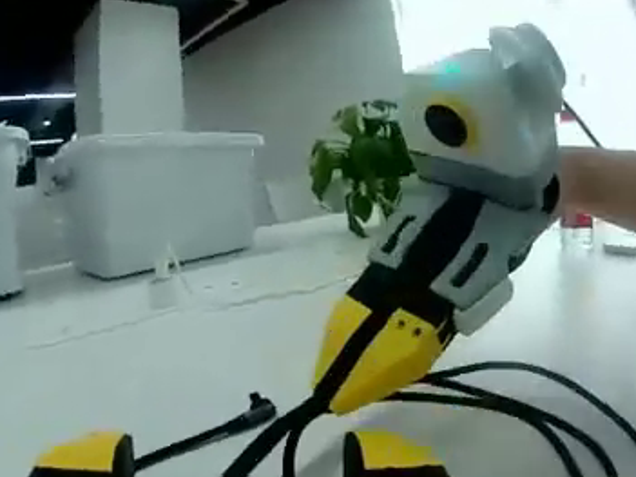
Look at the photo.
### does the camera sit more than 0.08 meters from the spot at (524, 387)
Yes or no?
yes

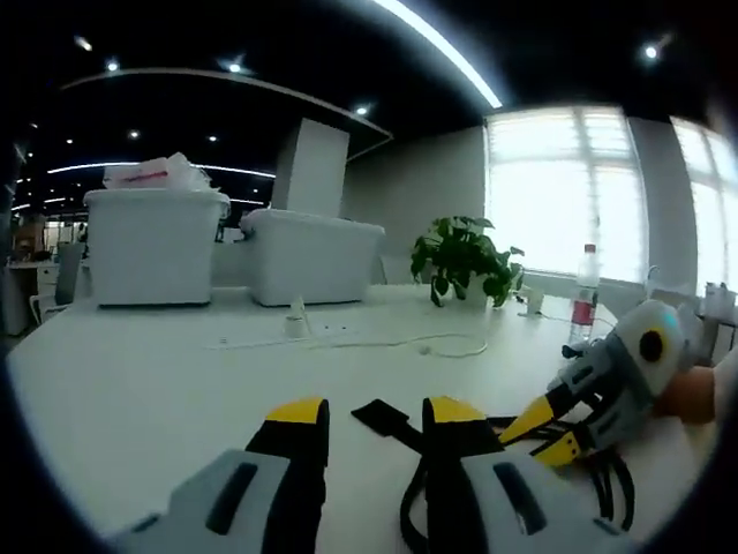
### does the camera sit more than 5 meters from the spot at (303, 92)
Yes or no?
no

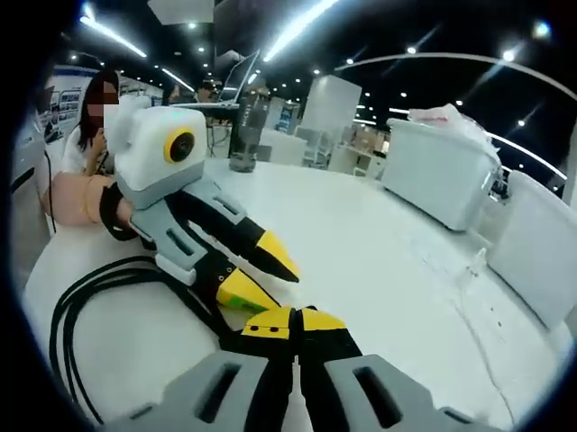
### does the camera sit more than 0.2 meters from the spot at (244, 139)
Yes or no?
yes

